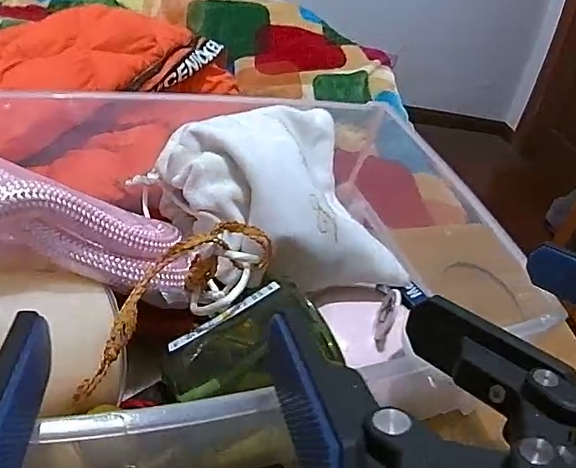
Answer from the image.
Distance of the spot at [79, 439] from the lens (centimetres)? Number only. 10.5
Say whether the spot at [46, 350] sits closer to the lens than the spot at [500, 120] does. yes
So how far away from us is the spot at [13, 212] in this picture (centimetres)? Number only. 12.8
how far away is the spot at [407, 84] from the camera in this shot
Use centimetres. Number only. 219.4
What's the distance to the spot at [192, 37] from the camera position (centimetres)? Number only. 44.3
From this vantage point, how far off is the spot at [72, 385] (centimetres)? Number only. 14.0
